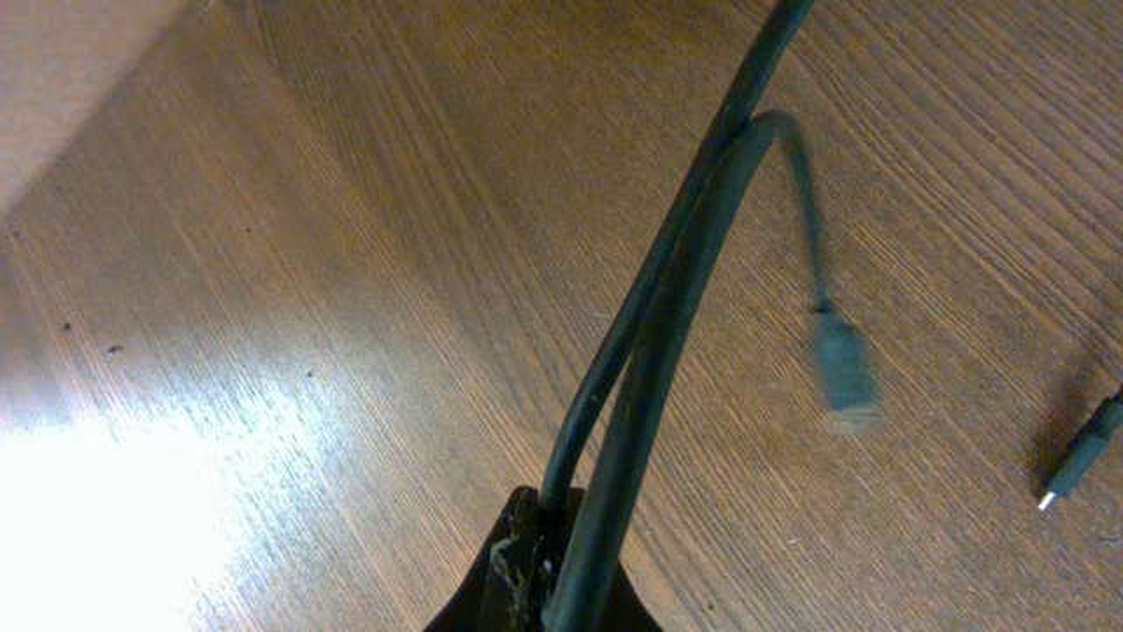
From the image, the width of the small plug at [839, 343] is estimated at 17 mm.
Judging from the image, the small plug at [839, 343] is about 47 mm long.
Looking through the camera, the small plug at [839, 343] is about 214 mm away.
